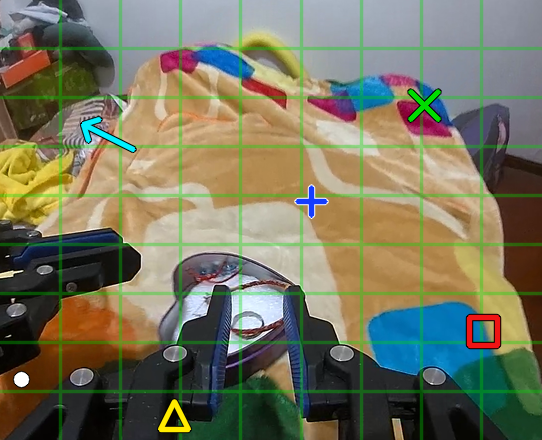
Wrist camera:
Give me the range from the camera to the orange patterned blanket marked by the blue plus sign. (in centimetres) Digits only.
30.3
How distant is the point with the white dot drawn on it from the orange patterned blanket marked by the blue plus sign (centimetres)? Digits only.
30.0
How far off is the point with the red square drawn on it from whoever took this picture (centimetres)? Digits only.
19.1
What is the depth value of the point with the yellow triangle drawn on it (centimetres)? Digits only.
6.1
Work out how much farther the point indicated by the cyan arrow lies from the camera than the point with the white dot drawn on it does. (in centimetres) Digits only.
77.1
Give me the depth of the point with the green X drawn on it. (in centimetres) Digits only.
58.1
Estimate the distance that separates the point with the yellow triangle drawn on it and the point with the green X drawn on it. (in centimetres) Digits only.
70.2
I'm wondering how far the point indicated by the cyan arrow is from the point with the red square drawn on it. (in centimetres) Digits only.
119.0
